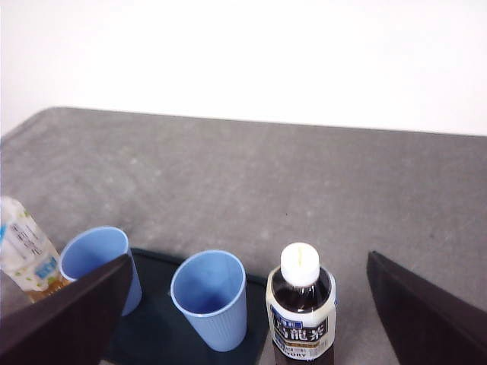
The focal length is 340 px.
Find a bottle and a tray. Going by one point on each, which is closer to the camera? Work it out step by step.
Bottle: at (301, 289), depth ≈ 27.7 cm
Tray: at (154, 334), depth ≈ 44.8 cm
Comparison: 27.7 < 44.8
Answer: bottle
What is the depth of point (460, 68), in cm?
62.7
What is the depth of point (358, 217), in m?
0.566
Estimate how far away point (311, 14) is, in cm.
64.5
